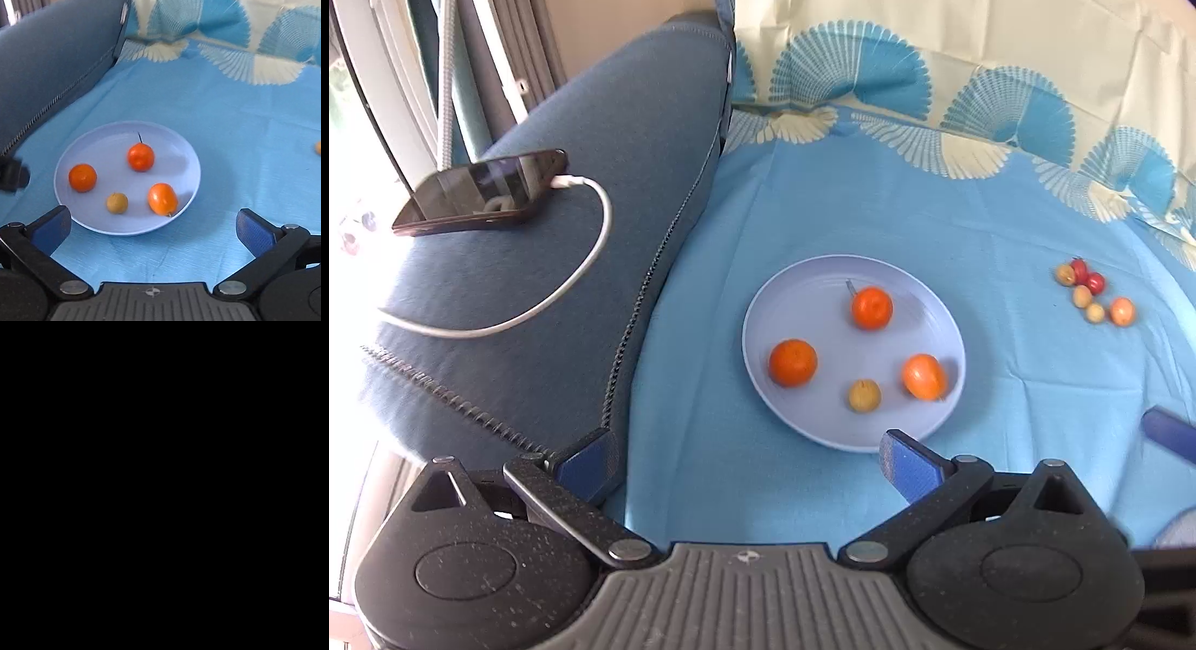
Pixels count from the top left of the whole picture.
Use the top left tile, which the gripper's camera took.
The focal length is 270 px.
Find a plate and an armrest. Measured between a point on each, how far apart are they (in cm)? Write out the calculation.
Plate: pixel (185, 153), depth ≈ 38.7 cm
Armrest: pixel (42, 49), depth ≈ 43.5 cm
Difference across the image ≈ 30.9 cm
Depth difference = 43.5 − 38.7 = 4.8 cm
Straight-line distance = √(difference across the image² + depth difference²) = √(30.9² + 4.8²) = 31.3 cm
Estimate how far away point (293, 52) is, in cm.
57.1
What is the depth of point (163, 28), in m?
0.646
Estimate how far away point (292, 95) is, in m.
0.510
